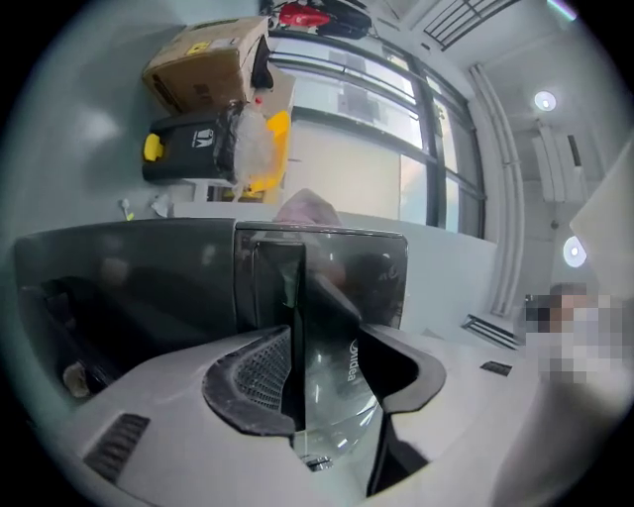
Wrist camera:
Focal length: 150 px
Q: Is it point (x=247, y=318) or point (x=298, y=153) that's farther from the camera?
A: point (x=298, y=153)
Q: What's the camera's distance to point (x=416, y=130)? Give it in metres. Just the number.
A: 1.49
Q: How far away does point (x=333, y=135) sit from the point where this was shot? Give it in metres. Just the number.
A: 1.24
